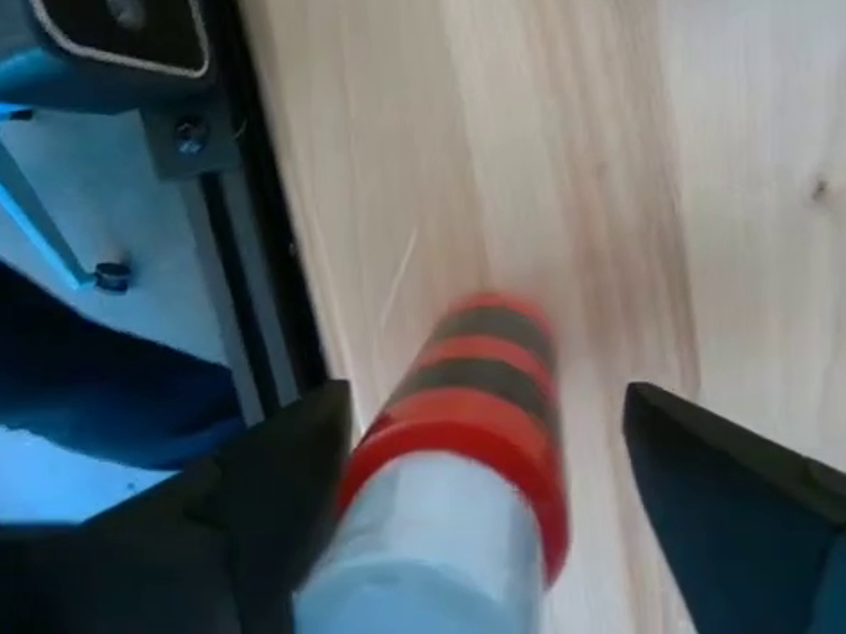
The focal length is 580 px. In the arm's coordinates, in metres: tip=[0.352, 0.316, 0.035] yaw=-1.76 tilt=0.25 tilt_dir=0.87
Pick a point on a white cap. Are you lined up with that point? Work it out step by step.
White cap: at (429, 570)
Where the gripper would land: (496, 406)
Gap right in the picture: about 0.001 m
Gap up in the picture: about 0.007 m, after correcting for the viewing angle (in raw pixels, the point is below the landing spot)
Picture right, in the arm's axes = (cos(yaw), sin(yaw)) = (cos(-1.76), sin(-1.76)) = (-0.188, -0.982)
Picture up, in the arm's axes = (-sin(yaw), cos(yaw)) = (0.982, -0.188)
Move = gap right * picture right + gap up * picture up = 0.001 * (-0.188, -0.982) + 0.007 * (0.982, -0.188) = (0.007, -0.002) m
Goal = tip + move = (0.352, 0.316) + (0.007, -0.002) = (0.359, 0.314) m
Distance to move = sqrt(0.007^2 + (-0.002)^2) = 0.007 m
Lined up (within 0.02 m)? 0.007 < 0.02, so yes
